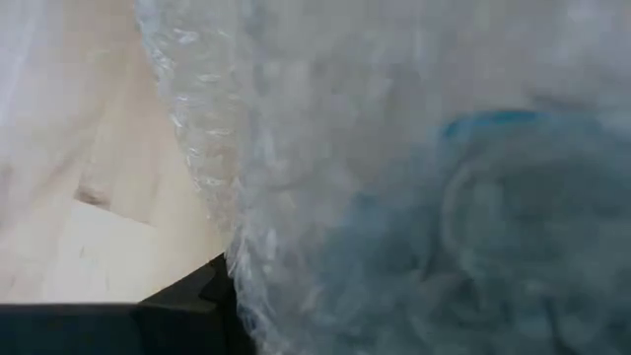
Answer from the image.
**Give the depth of the spot at <182, 284> relative to the camera. Answer in a sentence.**
The z-distance from the camera to the spot at <182, 284> is 6.4 centimetres.

**I need to know which is nearer the camera, the spot at <162, 338> or the spot at <67, 150>. Answer in a sentence.**
Between the spot at <162, 338> and the spot at <67, 150>, the one that comes first in depth is the spot at <162, 338>.

**How far does the spot at <235, 36> lie from the point of view of this shot? Answer in a sentence.**
From where the picture was taken, the spot at <235, 36> is about 15.5 centimetres away.

**what depth is the spot at <131, 232> at
Answer in a sentence.**
From the viewpoint of this photo, the spot at <131, 232> is 16.5 centimetres away.

**please estimate depth for the spot at <172, 20>
Answer in a sentence.**
The camera depth at the spot at <172, 20> is 15.5 centimetres.

**How far off is the spot at <235, 36> from the spot at <162, 338>? Answer in a sentence.**
The distance of the spot at <162, 338> from the spot at <235, 36> is about 14.7 centimetres.

